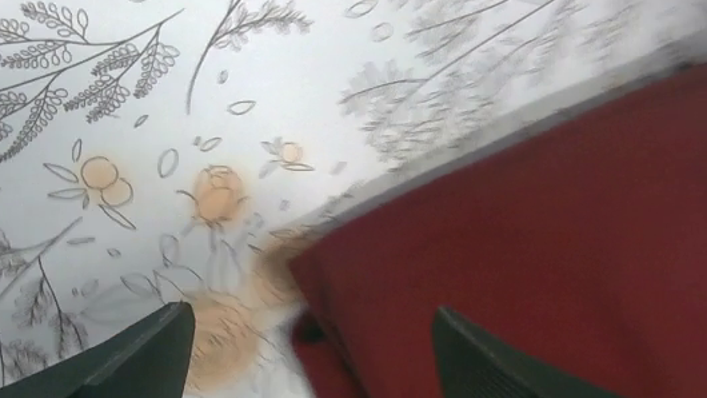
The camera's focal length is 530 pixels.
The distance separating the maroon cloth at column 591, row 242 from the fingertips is 159 millimeters.
